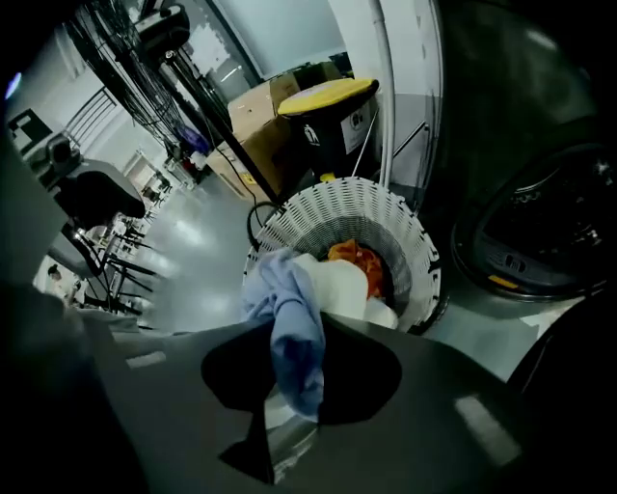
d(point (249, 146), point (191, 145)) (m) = 2.275
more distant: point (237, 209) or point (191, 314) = point (237, 209)
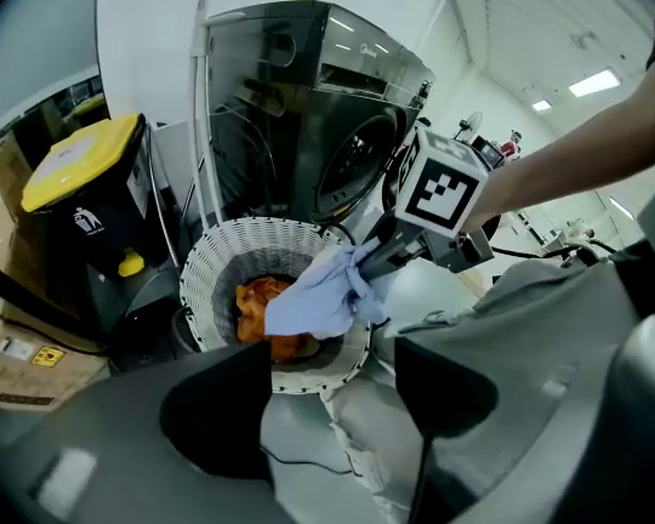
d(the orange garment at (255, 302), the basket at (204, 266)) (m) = 0.176
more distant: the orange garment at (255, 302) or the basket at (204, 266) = orange garment
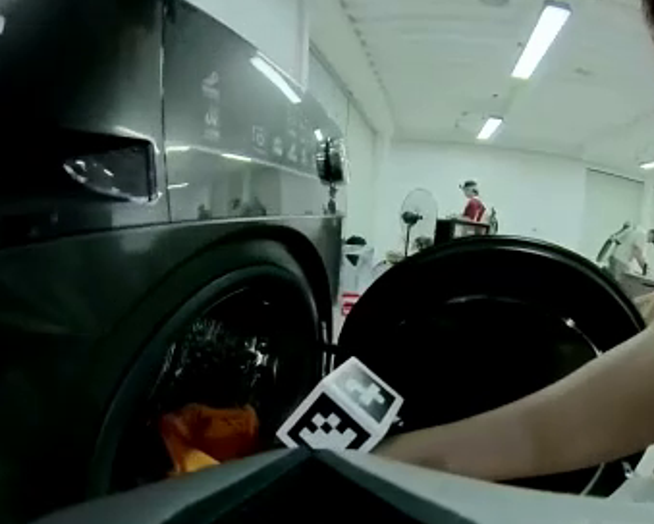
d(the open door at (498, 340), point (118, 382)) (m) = 0.382
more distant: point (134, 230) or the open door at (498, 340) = open door at (498, 340)
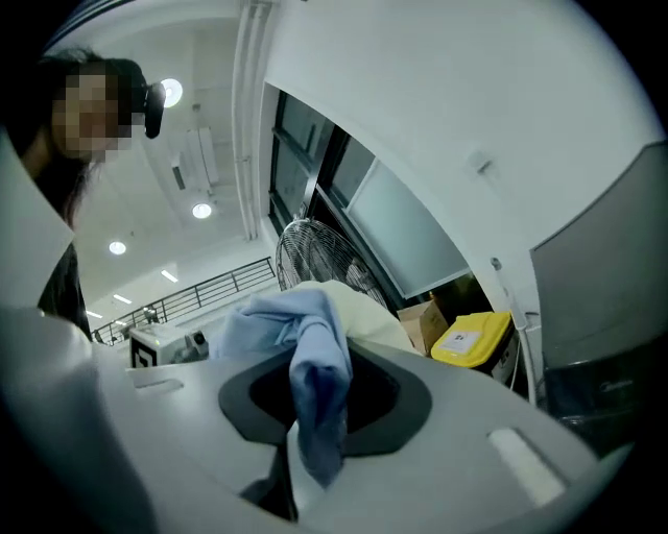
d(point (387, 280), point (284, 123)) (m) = 3.240
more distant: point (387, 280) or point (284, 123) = point (284, 123)
